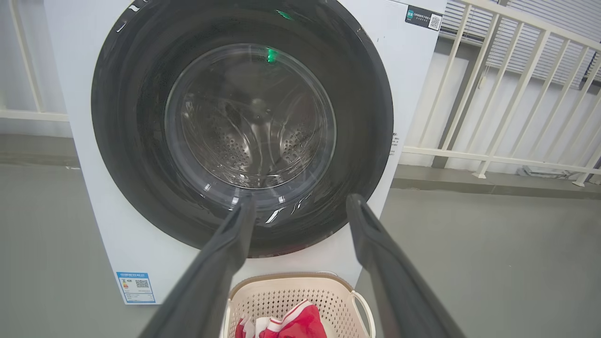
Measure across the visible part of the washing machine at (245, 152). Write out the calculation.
True size: about 59.3 cm
Edge pixels: (77, 152), (400, 152)
Apparent size = 400 - 77 = 323 px
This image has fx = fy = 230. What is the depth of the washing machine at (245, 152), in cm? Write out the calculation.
Depth = focal length * true size / apparent size = 230 * 59.3 / 323 = 42.2 cm
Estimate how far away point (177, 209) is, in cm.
44.2
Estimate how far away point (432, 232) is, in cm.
116.0
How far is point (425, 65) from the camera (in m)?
0.381
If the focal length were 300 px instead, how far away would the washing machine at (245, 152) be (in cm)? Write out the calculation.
Depth = focal length * true size / apparent size = 300 * 59.3 / 323 = 55.1 cm
